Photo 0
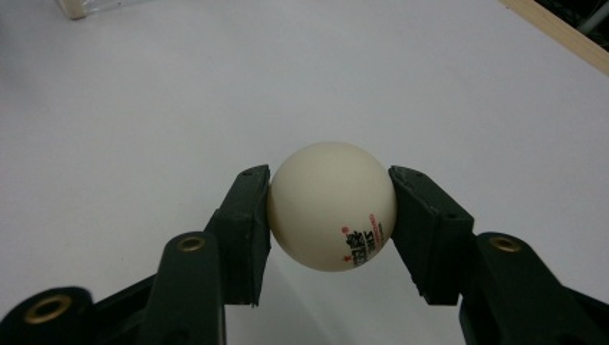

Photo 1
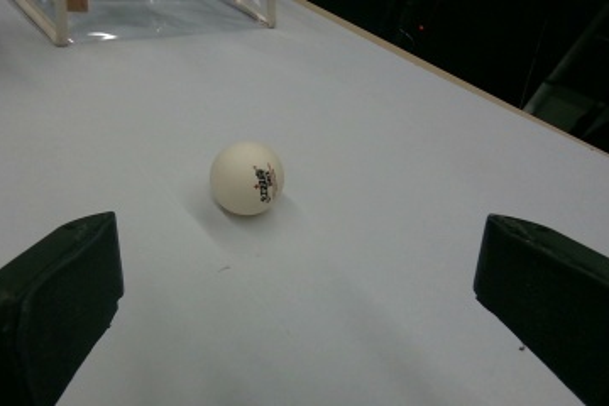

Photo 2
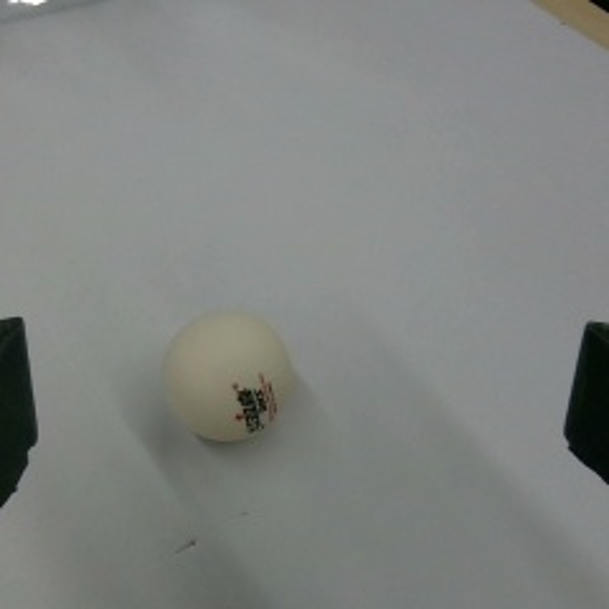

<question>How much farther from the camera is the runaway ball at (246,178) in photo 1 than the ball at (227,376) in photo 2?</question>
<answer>0.027 m.</answer>
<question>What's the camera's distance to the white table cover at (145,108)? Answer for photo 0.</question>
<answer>~0.191 m.</answer>
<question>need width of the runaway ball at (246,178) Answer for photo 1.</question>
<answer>~0.037 m.</answer>
